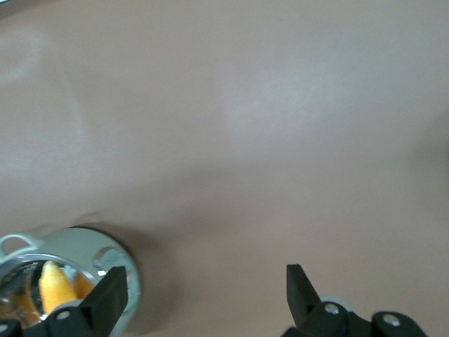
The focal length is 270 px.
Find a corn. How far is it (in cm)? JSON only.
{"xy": [52, 288], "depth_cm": 45.7}
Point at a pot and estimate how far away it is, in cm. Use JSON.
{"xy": [105, 263], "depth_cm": 46.8}
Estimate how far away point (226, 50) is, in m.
0.504
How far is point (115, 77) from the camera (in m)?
0.522
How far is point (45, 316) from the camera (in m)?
0.523
